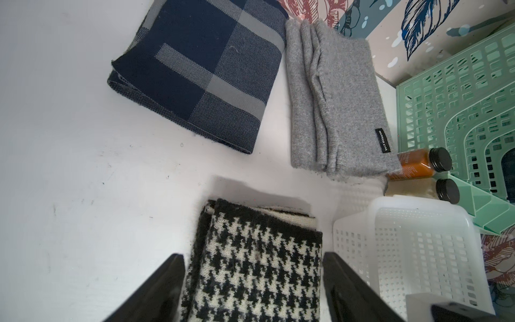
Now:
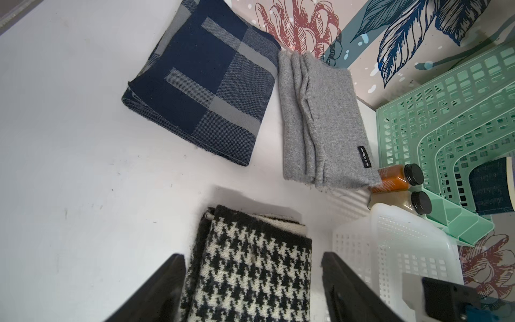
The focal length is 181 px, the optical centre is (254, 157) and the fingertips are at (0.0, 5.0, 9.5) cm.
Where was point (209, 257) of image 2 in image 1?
[209, 255]
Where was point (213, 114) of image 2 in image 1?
[211, 96]
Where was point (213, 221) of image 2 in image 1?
[213, 216]
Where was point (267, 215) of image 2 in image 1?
[273, 207]
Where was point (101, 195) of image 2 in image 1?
[91, 189]
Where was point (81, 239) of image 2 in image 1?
[72, 236]
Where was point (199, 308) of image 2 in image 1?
[200, 310]
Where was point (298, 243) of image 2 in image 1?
[307, 238]
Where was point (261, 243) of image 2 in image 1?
[267, 238]
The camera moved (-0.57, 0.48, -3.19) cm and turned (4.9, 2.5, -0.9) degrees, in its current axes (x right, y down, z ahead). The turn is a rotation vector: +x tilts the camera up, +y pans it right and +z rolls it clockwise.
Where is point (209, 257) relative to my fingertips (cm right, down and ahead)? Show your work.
Match in image 1: (209, 255)
Lens distortion: small
Corrected for the turn = (209, 255) rotated by (-4.9, -2.5, 0.9) degrees = (196, 277)
Disparity in y = 277 - 257 = 20 px
Pixels from centre = 277 - 157 = 120 px
Depth = (focal length · move down - pixels from centre · move ahead) / disparity = (181 · 0.48 - 120 · (-3.19)) / 20 = (86.88 - (-382.8)) / 20 = 469.68 / 20 = 23.5 cm
Right of the camera ≈ -5.9 cm
Down from the camera ≈ 12.1 cm
Offset = (right, down, depth) - fingertips = (-5.9, 12.1, 23.5) - (0.0, 5.0, 9.5) = (-5.9, 7.1, 14.0) cm
If I closed now, would that point be between the fingertips? no
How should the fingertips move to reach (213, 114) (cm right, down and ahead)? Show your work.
Match in image 1: (211, 96)
Lens distortion: small
Corrected for the turn = (211, 96) rotated by (-4.9, -2.5, 0.9) degrees = (205, 112)
Disparity in x = 205 - 213 = -8 px, too small to triangulate
Depth by eye ≈ 31.7 cm
Right of the camera ≈ -7.2 cm
Down from the camera ≈ -7.0 cm
Offset = (right, down, depth) - fingertips = (-7.2, -7.0, 31.7) - (0.0, 5.0, 9.5) = (-7.2, -12.0, 22.2) cm
If I closed now, would that point be between the fingertips? no
